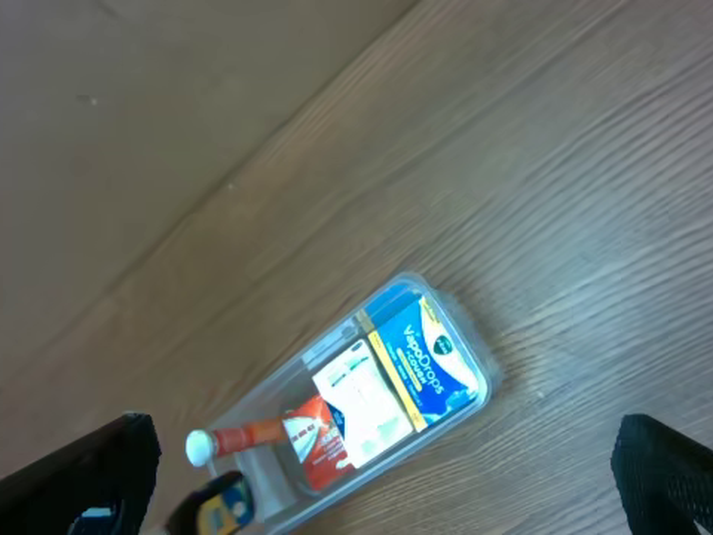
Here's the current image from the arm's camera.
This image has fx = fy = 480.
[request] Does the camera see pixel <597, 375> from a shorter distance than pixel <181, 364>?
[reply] yes
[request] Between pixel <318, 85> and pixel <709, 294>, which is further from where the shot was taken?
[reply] pixel <318, 85>
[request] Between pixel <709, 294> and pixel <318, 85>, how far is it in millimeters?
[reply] roughly 487 millimeters
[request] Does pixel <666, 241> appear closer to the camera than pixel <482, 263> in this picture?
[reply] yes
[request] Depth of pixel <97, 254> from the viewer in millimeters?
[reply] roughly 735 millimeters
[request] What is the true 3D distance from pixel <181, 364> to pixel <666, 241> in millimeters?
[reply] roughly 626 millimeters
